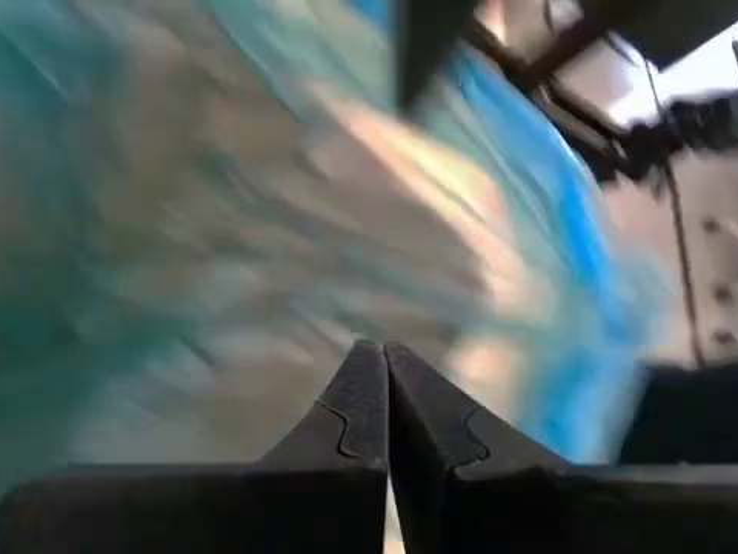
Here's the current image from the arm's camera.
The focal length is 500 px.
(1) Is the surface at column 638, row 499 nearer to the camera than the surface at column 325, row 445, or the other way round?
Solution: The surface at column 638, row 499
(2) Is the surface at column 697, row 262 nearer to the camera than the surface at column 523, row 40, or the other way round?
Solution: The surface at column 523, row 40
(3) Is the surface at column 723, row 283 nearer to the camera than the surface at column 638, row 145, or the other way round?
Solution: The surface at column 638, row 145
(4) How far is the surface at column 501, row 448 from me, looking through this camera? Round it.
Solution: Roughly 0.06 m
